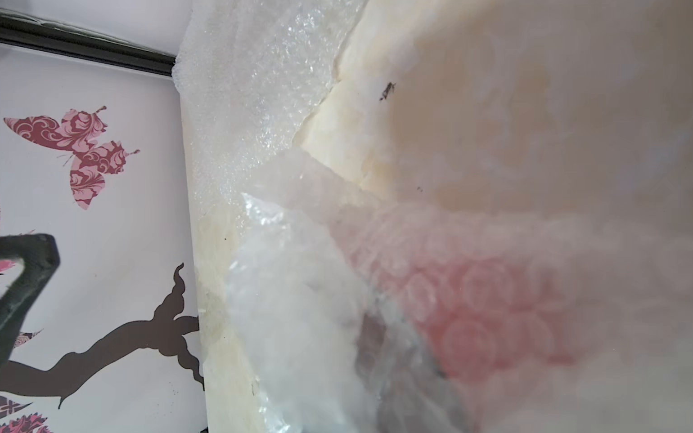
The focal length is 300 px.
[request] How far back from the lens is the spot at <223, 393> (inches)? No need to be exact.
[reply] The depth is 19 inches.
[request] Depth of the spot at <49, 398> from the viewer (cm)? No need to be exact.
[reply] The depth is 48 centimeters.
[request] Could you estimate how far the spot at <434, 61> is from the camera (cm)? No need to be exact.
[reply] It's roughly 16 centimeters from the lens.
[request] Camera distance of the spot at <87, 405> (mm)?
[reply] Depth: 508 millimeters.
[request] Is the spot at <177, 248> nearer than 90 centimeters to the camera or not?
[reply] Yes.
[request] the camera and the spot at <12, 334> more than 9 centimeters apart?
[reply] Yes.
